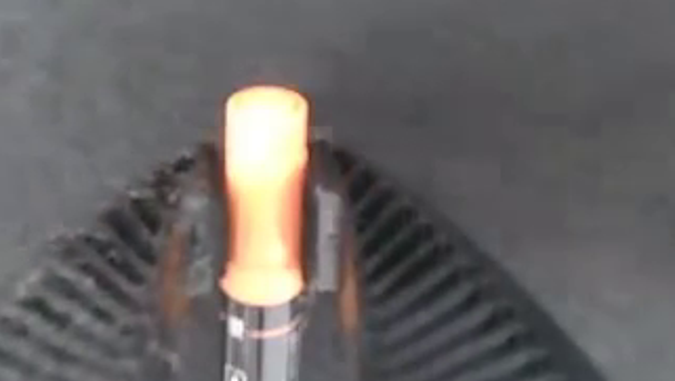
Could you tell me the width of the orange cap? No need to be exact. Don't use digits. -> Ten millimetres
